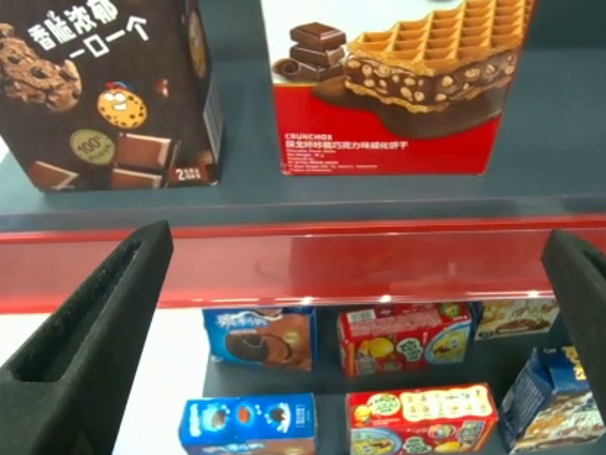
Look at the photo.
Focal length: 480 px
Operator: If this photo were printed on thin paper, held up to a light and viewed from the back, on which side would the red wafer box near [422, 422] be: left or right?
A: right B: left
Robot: B
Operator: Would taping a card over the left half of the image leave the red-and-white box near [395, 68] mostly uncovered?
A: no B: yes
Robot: B
